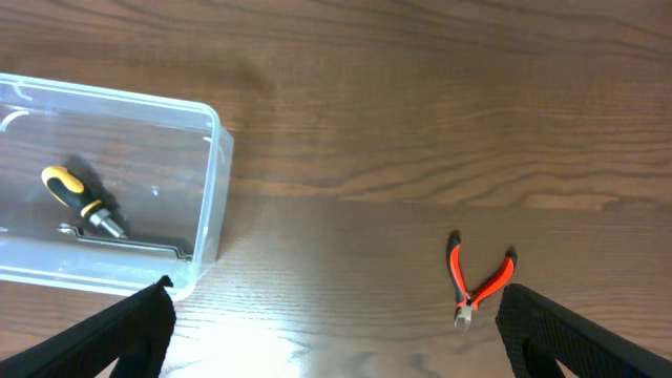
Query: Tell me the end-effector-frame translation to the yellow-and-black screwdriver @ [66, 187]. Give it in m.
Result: Left by 0.296 meters, down by 0.084 meters, forward by 0.265 meters
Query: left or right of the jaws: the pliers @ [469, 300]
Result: Right
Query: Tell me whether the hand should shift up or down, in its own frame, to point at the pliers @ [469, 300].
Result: Down
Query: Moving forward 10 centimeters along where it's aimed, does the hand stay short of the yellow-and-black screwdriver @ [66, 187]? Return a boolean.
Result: True
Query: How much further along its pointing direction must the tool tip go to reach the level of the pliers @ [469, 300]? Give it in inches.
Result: 9.5 inches
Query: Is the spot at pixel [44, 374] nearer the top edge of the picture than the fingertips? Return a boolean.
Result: False
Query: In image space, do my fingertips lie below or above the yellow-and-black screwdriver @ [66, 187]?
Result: Below
